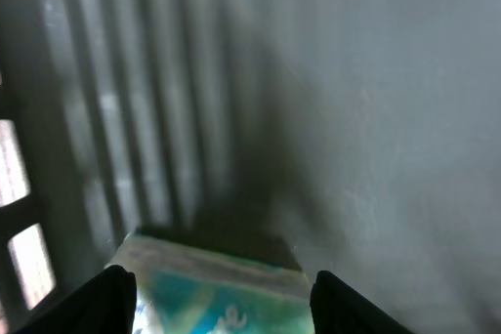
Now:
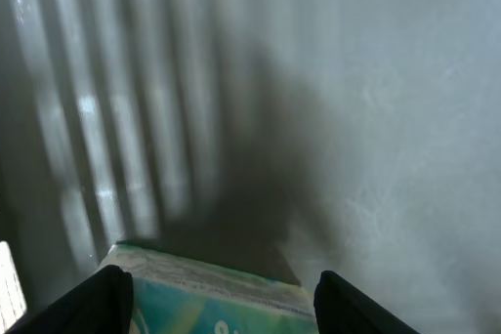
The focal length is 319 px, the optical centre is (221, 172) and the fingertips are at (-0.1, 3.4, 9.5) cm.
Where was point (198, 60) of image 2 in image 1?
[210, 60]
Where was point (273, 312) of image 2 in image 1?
[277, 296]
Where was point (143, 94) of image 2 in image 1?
[159, 92]
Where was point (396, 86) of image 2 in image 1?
[392, 86]
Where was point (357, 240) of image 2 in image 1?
[355, 228]
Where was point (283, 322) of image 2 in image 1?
[286, 305]
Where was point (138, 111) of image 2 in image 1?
[154, 109]
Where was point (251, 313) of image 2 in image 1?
[257, 297]
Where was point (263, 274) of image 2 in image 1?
[268, 260]
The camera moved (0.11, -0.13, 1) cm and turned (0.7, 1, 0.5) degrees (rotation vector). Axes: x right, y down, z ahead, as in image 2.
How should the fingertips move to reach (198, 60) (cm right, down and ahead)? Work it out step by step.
In image 1: (210, 60)
Lens distortion: small
Corrected for the turn = (210, 60) rotated by (-0.7, -1, -0.5) degrees = (204, 64)
Disparity in x = 204 - 198 = 6 px, too small to triangulate
Depth ~ 10.3 cm
Right of the camera = (x - centre x) * depth / focal length = (198 - 221) * 10.3 / 319 = -0.7 cm
Down from the camera = (y - centre y) * depth / focal length = (60 - 172) * 10.3 / 319 = -3.6 cm
Offset = (right, down, depth) - fingertips = (-0.7, -3.6, 10.3) - (-0.1, 3.4, 9.5) = (-0.6, -7.0, 0.8) cm
Between the fingers? no
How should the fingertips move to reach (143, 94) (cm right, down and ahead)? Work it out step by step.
In image 1: (159, 92)
Lens distortion: small
Corrected for the turn = (159, 92) rotated by (-0.7, -1, -0.5) degrees = (153, 96)
Disparity in x = 153 - 143 = 10 px
Pixels from centre = 153 - 221 = -68 px
Depth = (focal length * move right - pixels from centre * move ahead) / disparity = (319 * 0.11 - (-68) * 1) / 10 = (35.09 - (-68)) / 10 = 103.09 / 10 = 10.3 cm
Right of the camera = (x - centre x) * depth / focal length = (143 - 221) * 10.3 / 319 = -2.5 cm
Down from the camera = (y - centre y) * depth / focal length = (94 - 172) * 10.3 / 319 = -2.5 cm
Offset = (right, down, depth) - fingertips = (-2.5, -2.5, 10.3) - (-0.1, 3.4, 9.5) = (-2.4, -5.9, 0.8) cm
Between the fingers? no
